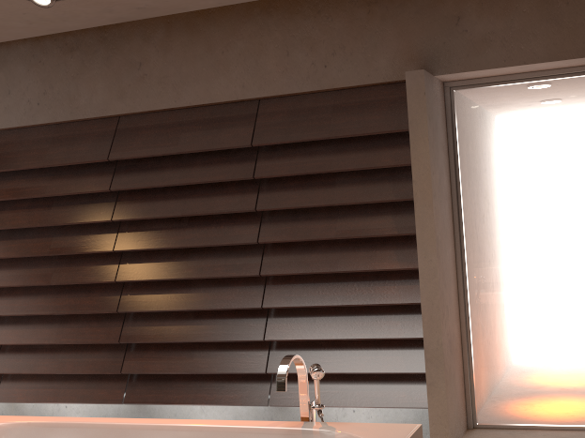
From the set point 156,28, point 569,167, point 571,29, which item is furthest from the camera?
point 156,28

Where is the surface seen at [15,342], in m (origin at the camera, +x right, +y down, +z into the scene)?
(-1.80, 0.80, 5.52)

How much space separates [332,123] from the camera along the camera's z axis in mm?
4713

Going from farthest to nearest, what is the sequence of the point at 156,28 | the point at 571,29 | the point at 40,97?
the point at 40,97
the point at 156,28
the point at 571,29

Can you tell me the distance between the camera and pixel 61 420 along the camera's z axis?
3.48 meters

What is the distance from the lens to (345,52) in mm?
4712

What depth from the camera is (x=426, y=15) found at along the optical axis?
14.9 ft

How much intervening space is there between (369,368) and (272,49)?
1.92 m

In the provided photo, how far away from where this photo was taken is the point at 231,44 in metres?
4.98

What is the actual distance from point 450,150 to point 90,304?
8.00ft

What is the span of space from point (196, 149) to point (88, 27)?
99 centimetres

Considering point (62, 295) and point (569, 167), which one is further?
point (62, 295)

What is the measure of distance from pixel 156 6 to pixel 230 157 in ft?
3.17

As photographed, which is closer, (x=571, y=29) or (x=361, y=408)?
(x=571, y=29)

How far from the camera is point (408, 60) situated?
4.57m

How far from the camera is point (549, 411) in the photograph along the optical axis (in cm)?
461

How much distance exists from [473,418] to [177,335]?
1.82 metres

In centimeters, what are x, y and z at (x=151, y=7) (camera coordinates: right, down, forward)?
(-78, -118, 466)

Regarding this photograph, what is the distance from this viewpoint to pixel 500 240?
4.69 meters

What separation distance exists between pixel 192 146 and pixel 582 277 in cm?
238

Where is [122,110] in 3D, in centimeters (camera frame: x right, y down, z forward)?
(-107, -69, 528)

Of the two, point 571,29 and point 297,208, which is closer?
point 571,29

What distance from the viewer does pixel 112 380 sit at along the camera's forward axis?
534 cm
